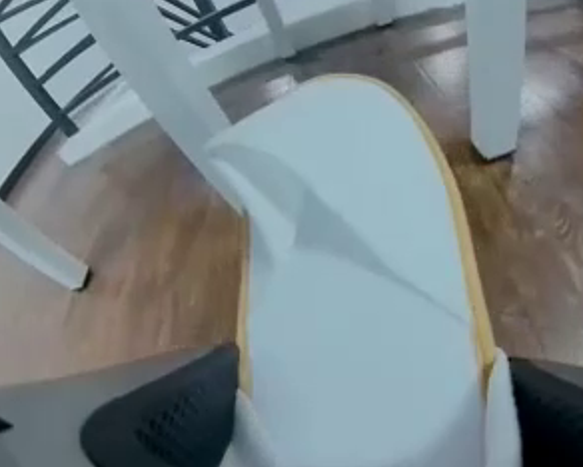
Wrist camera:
what is distance of the point at (204, 108) to the camera
[A] 13.8 inches [B] 4.0 inches [C] 7.4 inches
-> A
Which object lies further away from the lens, the point at (458, 34) or the point at (578, 206)?
[A] the point at (578, 206) [B] the point at (458, 34)
-> B
Tell me if the point at (110, 224) is beyond 20 inches from the camera.
[A] Yes [B] No
-> A
In this image, which is closer: the point at (204, 8) or the point at (176, 112)?
[A] the point at (204, 8) [B] the point at (176, 112)
-> B
